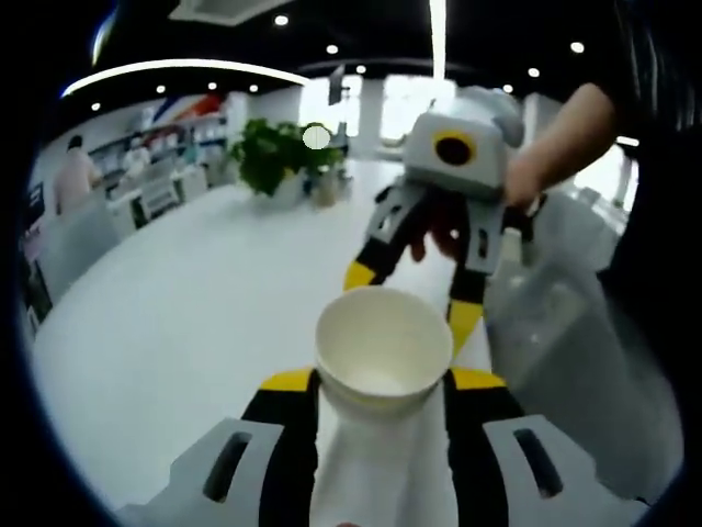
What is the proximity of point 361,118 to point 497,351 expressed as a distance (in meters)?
5.541

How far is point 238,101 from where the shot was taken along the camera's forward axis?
384.5 centimetres

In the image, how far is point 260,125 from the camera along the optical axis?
1.942ft

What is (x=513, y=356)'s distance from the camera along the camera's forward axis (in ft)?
0.813

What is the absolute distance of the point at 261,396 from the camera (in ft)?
0.250

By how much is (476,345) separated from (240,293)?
1.236ft

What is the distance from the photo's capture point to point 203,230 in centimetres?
55.9

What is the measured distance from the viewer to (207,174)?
2.166m

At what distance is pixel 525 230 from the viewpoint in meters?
0.172

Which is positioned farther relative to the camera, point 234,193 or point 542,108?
point 542,108

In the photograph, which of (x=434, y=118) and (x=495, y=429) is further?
(x=434, y=118)

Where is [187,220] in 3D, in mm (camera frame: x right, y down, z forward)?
(-687, -184, 635)

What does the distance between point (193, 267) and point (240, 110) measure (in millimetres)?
6066

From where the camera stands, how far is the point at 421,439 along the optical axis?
18.3 cm

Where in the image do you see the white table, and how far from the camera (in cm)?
(197,318), 28.5 cm

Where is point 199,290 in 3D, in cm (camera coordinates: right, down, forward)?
(-32.3, 3.7, 34.0)

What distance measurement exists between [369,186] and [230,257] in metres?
0.713

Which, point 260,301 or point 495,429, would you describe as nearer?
point 495,429
